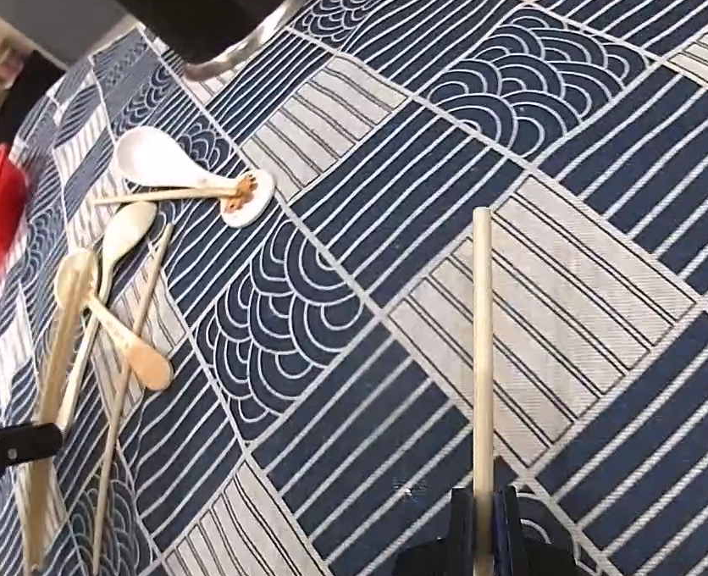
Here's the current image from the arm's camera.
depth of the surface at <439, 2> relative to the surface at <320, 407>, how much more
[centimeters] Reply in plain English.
The surface at <439, 2> is farther by 6.4 centimetres.
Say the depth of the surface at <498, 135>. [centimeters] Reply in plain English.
About 18.9 centimetres.
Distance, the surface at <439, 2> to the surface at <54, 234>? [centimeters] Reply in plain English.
Best guess: 35.9 centimetres.
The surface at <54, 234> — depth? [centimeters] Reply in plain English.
40.9 centimetres or so.
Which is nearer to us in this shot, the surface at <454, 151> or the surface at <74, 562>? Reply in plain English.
The surface at <454, 151> is in front.
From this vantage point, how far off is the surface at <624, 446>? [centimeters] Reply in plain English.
That's 12.4 centimetres.
